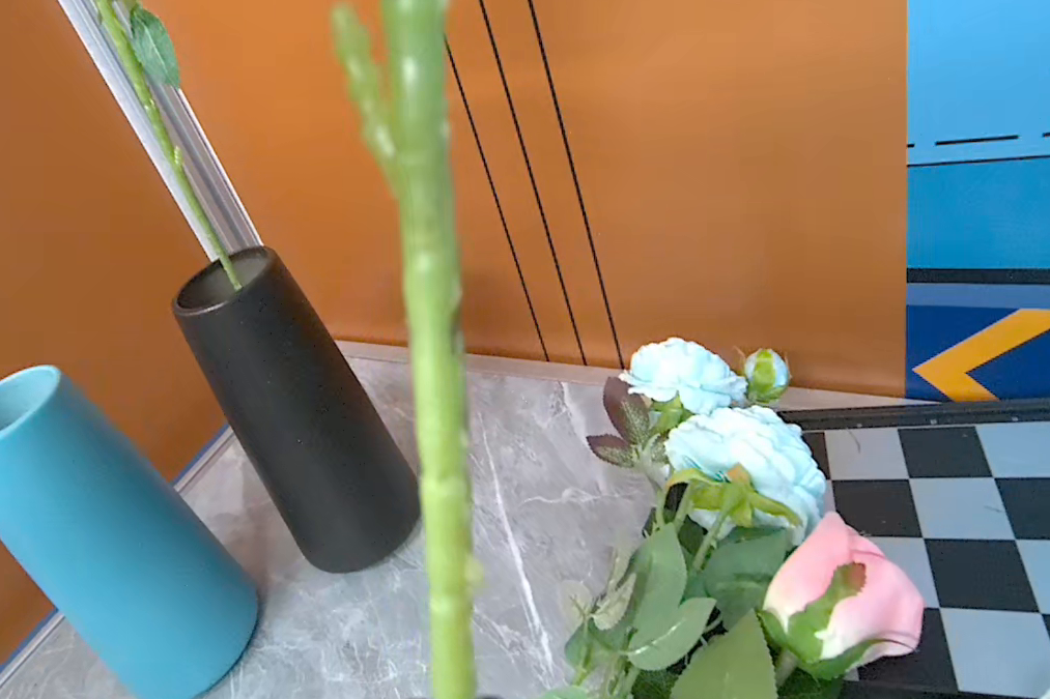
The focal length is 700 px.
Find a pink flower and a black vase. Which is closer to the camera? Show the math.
Pink flower: pixel (844, 604), depth ≈ 28.2 cm
Black vase: pixel (319, 444), depth ≈ 43.9 cm
Comparison: 28.2 < 43.9
Closer to the camera: pink flower
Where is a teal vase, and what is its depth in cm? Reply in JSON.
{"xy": [71, 496], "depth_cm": 38.0}
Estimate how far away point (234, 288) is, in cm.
41.7
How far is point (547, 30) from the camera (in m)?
0.449
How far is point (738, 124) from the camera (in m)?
0.422
